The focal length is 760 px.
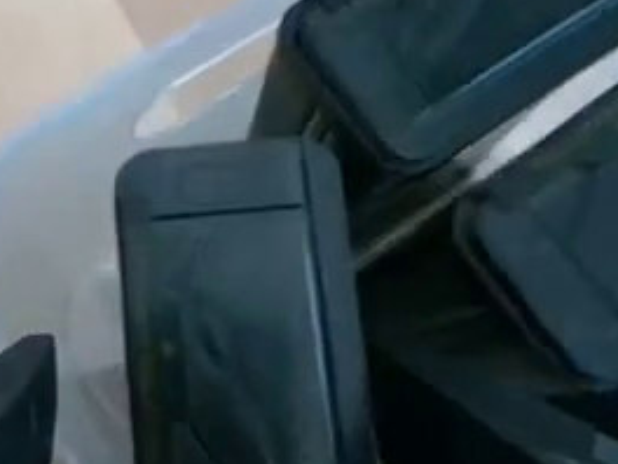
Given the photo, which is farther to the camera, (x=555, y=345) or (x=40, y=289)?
(x=40, y=289)

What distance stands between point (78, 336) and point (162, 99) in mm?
63

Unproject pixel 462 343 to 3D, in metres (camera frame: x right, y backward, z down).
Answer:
(0.021, -0.112, 0.015)

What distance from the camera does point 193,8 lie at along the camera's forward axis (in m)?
0.198

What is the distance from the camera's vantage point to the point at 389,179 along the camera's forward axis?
112 mm

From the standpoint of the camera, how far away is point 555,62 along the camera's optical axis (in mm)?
117

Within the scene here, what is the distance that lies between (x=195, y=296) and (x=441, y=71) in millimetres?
49

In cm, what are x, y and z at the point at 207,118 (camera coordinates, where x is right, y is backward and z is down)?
(-2.6, -19.2, -2.9)

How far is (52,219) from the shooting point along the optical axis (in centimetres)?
17.8

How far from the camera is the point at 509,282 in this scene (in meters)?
0.107

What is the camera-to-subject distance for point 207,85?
194 millimetres

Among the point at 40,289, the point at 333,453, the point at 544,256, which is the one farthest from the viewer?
the point at 40,289

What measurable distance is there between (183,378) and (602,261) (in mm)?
58

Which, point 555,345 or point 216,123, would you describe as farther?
point 216,123

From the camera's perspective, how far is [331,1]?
0.112 m

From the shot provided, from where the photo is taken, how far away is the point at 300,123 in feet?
0.400

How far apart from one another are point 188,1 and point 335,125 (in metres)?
0.103

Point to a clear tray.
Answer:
(15, 195)
